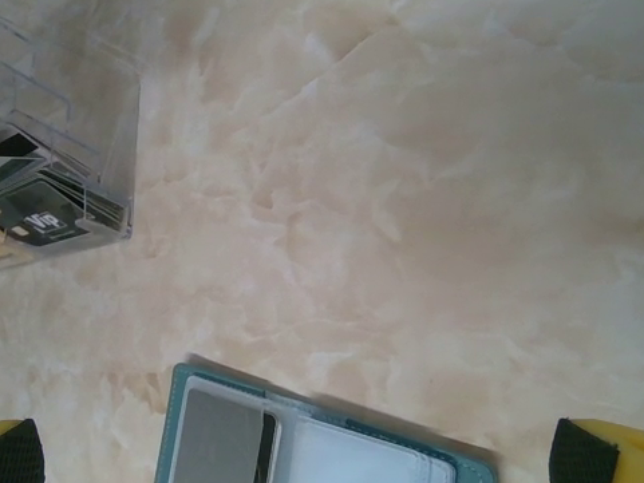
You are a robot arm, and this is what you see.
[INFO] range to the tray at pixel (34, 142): 27.7 cm
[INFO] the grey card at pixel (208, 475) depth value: 23.3 cm
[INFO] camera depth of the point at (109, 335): 30.8 cm
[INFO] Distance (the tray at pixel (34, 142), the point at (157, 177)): 6.8 cm
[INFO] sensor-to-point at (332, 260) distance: 22.6 cm
